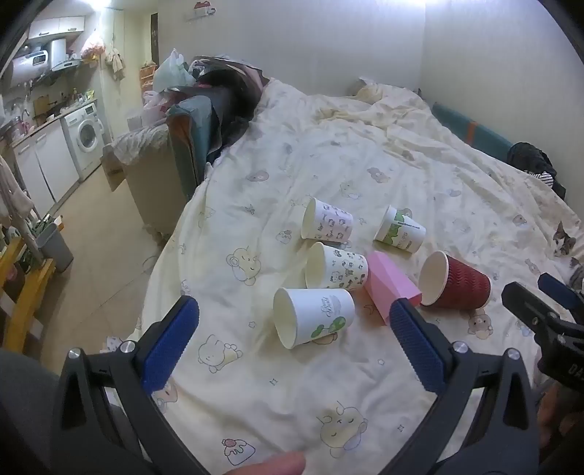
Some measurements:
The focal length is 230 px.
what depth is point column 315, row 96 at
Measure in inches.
48.7

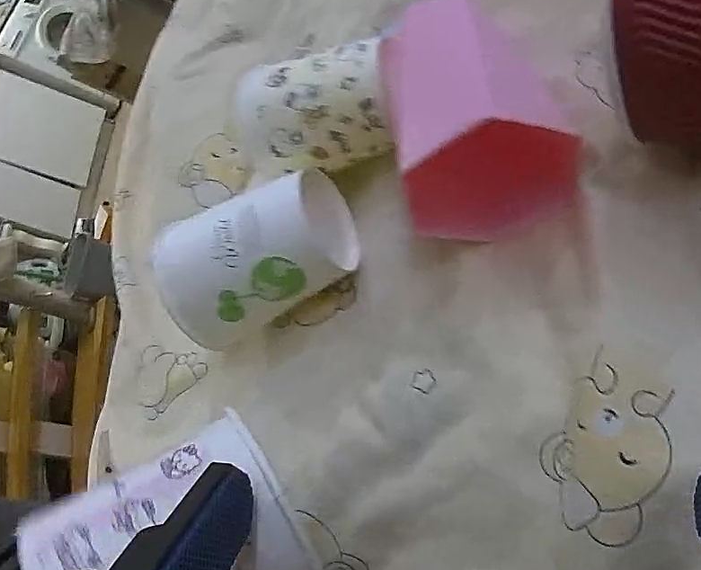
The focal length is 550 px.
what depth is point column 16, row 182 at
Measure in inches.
85.9

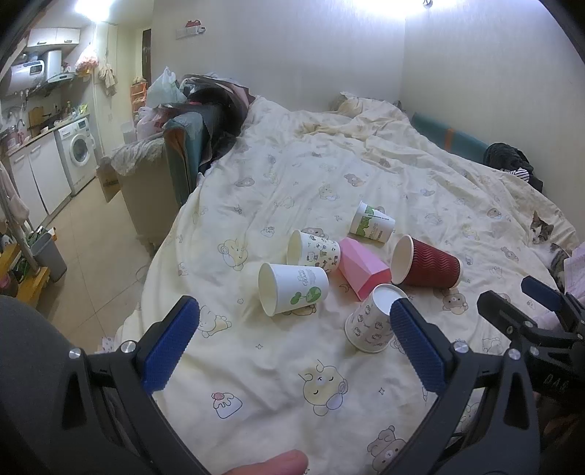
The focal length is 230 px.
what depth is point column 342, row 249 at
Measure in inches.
14.0

